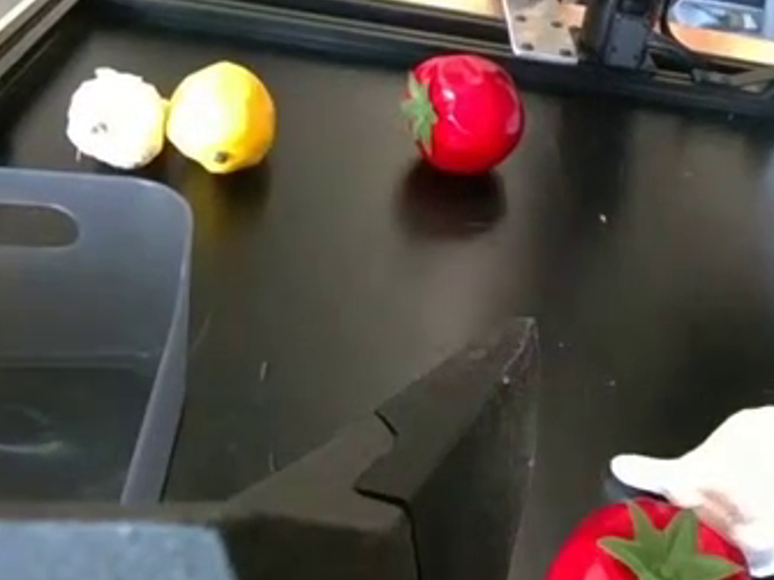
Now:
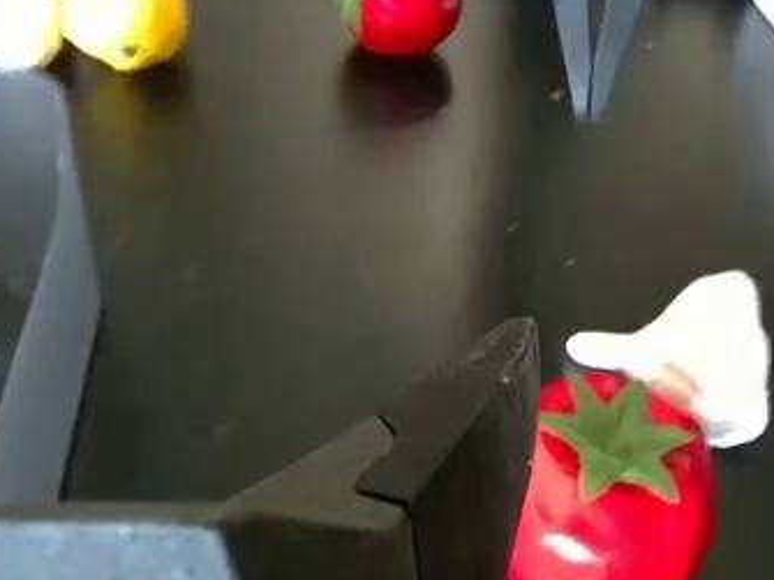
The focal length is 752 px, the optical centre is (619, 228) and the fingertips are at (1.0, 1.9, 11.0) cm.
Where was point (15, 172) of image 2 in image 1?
[140, 268]
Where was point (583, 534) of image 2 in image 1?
out of view
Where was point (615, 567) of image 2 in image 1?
out of view
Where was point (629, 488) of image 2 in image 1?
out of view
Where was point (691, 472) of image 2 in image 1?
out of view
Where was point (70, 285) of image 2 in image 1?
[174, 373]
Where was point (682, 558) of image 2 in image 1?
out of view
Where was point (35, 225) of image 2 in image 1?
[155, 316]
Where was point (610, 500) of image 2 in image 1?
out of view
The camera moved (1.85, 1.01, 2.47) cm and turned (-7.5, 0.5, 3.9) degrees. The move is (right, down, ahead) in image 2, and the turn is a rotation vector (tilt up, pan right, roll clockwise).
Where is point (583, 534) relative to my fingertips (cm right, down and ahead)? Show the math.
Same point in image 1: out of view, so can't triangulate
Depth ≈ 18.2 cm
Right of the camera = (x - centre x) · depth / focal length = (583 - 619) · 18.2 / 752 = -0.9 cm
Down from the camera = (y - centre y) · depth / focal length = (534 - 228) · 18.2 / 752 = 7.4 cm
From the fingertips = (right, down, depth) - fingertips = (-0.9, 7.4, 18.2) - (1.0, 1.9, 11.0) = (-1.9, 5.5, 7.2) cm
Between the fingers? no
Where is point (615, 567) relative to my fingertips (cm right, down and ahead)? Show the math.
Same point in image 1: out of view, so can't triangulate
Depth ≈ 18.2 cm
Right of the camera = (x - centre x) · depth / focal length = (615 - 619) · 18.2 / 752 = -0.1 cm
Down from the camera = (y - centre y) · depth / focal length = (567 - 228) · 18.2 / 752 = 8.2 cm
From the fingertips = (right, down, depth) - fingertips = (-0.1, 8.2, 18.2) - (1.0, 1.9, 11.0) = (-1.1, 6.3, 7.2) cm
Between the fingers? no
